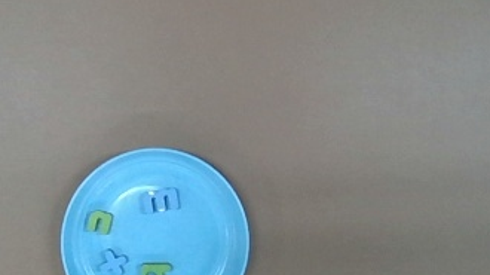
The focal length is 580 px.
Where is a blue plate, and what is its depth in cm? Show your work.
Location: (210, 234)
Endpoints: (61, 243), (250, 243)
Span in pixels = 250 − 61 = 189 px
Physical span ≈ 20.1 cm
Distance from the camera = focal length × physical span ÷ span in pixels = 580 × 20.1 ÷ 189 = 61.7 cm
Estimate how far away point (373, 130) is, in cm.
65.1
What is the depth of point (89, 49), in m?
0.65
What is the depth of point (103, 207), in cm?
63.0
